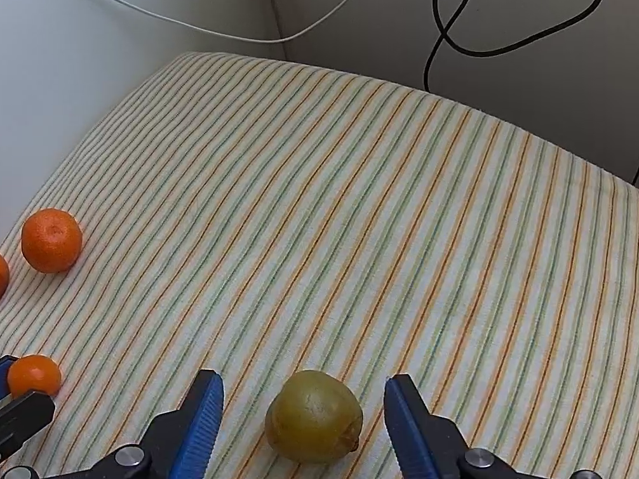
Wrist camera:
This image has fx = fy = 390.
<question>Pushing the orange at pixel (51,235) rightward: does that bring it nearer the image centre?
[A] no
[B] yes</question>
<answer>[B]</answer>
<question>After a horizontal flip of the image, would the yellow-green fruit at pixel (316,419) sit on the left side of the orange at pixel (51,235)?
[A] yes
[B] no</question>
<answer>[A]</answer>
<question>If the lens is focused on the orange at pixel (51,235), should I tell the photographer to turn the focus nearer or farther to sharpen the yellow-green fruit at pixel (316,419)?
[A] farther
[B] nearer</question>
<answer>[B]</answer>
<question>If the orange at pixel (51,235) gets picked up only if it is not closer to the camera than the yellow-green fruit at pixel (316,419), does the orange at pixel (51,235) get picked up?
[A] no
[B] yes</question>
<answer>[B]</answer>
